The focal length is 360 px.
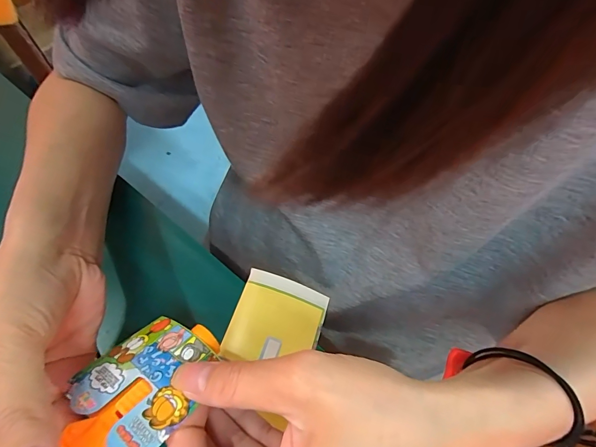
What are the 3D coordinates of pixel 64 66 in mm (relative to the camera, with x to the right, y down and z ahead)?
(-201, -136, 300)

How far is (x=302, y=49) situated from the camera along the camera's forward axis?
224mm

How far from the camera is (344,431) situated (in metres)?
0.131

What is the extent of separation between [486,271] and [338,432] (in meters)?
0.214

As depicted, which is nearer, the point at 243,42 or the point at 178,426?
the point at 178,426

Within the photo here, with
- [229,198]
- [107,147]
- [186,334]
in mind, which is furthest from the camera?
[229,198]

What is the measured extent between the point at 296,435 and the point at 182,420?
0.054m

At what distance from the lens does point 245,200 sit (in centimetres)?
41.7

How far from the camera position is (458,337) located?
339 mm

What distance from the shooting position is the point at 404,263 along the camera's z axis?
0.290 metres

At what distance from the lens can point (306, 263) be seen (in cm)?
35.0

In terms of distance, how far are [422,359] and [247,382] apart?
0.781 feet

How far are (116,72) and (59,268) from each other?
0.201 meters

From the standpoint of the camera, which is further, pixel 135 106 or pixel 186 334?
pixel 135 106

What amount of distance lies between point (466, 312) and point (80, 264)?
30.6cm

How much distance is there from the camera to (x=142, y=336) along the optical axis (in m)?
0.193

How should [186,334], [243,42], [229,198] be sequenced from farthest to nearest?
1. [229,198]
2. [243,42]
3. [186,334]

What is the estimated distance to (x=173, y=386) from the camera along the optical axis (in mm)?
169

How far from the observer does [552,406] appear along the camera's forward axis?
0.528 feet

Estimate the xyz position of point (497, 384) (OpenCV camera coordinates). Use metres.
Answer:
(0.084, 0.068, 0.156)

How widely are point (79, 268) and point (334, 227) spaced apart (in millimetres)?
197

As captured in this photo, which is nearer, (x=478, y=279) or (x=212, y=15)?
(x=212, y=15)

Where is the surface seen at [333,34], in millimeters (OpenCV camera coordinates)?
(22, -118, 218)
